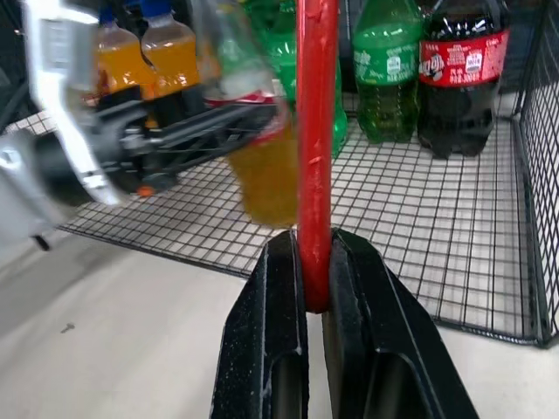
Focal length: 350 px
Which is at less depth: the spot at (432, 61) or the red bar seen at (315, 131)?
The red bar seen at (315, 131).

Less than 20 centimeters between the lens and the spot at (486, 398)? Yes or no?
Yes.

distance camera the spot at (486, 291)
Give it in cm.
Roughly 19.3 centimeters.

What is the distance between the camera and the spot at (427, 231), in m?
Roughly 0.239 meters.

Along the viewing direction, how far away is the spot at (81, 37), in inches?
Roughly 6.3 inches.

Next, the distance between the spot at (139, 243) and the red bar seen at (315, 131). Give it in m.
Roughly 0.247 meters.

